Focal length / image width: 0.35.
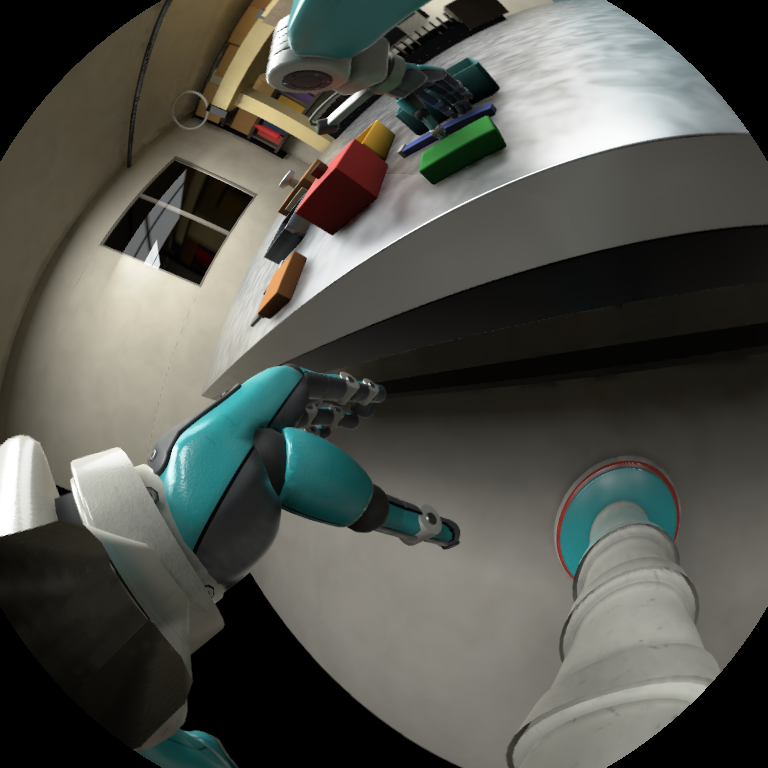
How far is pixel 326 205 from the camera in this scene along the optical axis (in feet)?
0.847

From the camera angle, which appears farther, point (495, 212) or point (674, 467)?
point (674, 467)

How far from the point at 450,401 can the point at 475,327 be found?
89.0 centimetres

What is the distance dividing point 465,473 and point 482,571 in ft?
1.311

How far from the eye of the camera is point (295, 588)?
154.5 centimetres

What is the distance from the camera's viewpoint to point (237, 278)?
104.86 inches

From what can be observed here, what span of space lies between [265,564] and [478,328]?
2.785m

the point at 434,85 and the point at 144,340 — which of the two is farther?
the point at 144,340

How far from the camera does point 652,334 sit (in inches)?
22.04

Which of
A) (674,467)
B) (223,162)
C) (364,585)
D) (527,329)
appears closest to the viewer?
(674,467)

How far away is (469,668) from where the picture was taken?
586mm

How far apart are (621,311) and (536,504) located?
0.746 meters

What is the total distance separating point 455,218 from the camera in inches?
5.89

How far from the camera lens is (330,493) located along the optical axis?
5.6 centimetres

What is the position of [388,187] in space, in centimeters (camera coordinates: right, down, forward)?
(0.5, -21.3, 23.6)

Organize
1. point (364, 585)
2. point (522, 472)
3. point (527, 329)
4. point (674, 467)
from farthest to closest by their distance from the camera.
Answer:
point (364, 585) → point (527, 329) → point (522, 472) → point (674, 467)

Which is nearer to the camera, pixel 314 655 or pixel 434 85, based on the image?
pixel 434 85

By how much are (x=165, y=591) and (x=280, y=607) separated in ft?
8.691

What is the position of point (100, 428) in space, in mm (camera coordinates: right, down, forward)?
(-2729, 428, 1501)

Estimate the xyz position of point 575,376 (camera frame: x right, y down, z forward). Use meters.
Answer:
(0.521, -0.020, 0.599)

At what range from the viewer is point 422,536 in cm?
7.3

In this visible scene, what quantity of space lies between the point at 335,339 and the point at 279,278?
124 mm

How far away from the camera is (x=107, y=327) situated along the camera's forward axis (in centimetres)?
160.2
